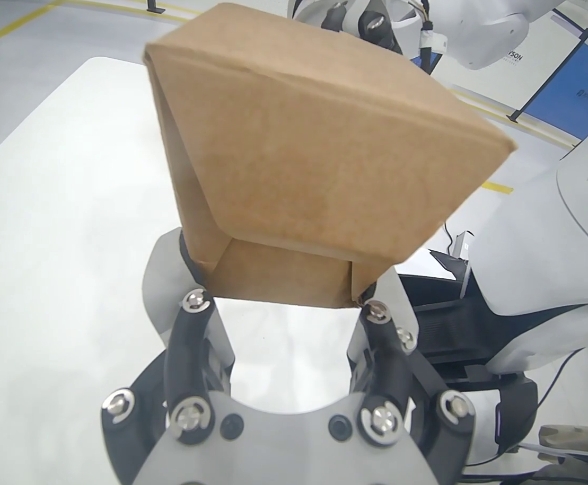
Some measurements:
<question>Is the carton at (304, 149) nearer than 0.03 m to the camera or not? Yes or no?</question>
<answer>No.</answer>
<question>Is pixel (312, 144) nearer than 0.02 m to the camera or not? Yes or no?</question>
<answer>No.</answer>
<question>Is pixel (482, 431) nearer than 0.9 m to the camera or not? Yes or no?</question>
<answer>Yes.</answer>
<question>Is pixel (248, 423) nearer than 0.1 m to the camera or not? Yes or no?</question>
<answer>Yes.</answer>
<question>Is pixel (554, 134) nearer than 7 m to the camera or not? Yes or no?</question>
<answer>Yes.</answer>
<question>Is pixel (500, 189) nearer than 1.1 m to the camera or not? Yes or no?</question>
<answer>No.</answer>
